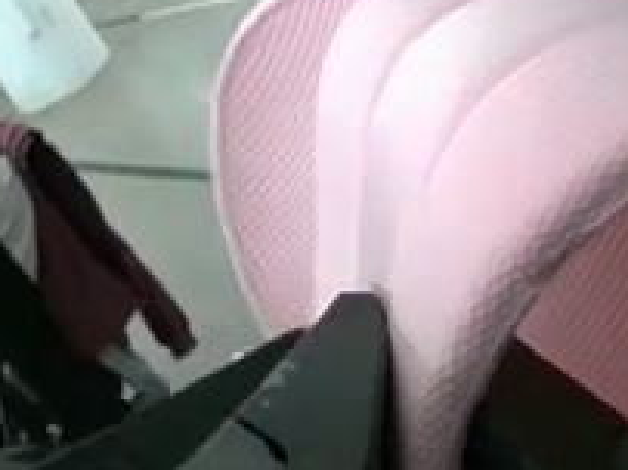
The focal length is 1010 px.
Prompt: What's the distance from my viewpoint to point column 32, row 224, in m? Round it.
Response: 2.12 m

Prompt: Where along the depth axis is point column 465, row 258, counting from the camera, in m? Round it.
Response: 0.09 m

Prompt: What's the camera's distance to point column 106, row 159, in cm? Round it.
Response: 488 cm

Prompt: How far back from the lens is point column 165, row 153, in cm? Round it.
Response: 457 cm

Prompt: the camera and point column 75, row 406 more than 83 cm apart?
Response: nope

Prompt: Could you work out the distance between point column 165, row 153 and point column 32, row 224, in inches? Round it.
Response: 98 in

